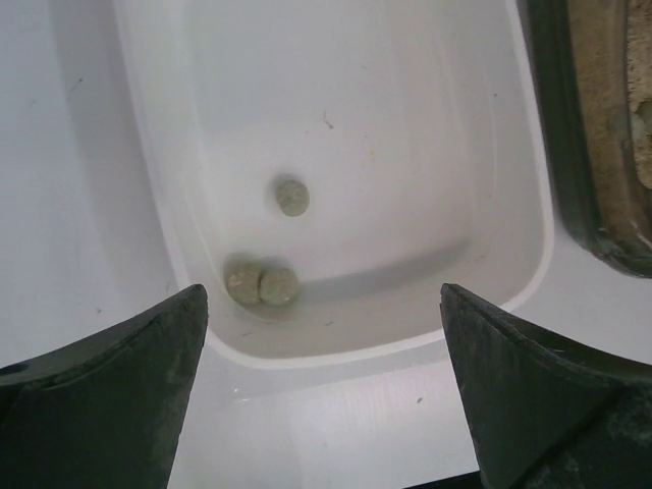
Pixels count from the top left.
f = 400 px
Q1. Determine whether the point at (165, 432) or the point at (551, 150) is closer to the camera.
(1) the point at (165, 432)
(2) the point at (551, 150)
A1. (1) the point at (165, 432)

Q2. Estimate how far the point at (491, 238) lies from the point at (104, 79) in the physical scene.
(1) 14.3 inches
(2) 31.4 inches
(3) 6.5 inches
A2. (1) 14.3 inches

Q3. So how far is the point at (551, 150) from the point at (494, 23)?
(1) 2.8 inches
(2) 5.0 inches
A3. (2) 5.0 inches

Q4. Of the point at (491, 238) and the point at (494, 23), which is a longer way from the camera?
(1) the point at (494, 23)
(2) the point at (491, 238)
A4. (2) the point at (491, 238)

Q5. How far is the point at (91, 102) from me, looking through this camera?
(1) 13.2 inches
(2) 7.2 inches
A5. (1) 13.2 inches

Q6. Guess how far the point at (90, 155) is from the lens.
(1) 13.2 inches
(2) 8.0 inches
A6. (1) 13.2 inches

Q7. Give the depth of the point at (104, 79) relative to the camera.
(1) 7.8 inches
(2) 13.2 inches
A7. (2) 13.2 inches

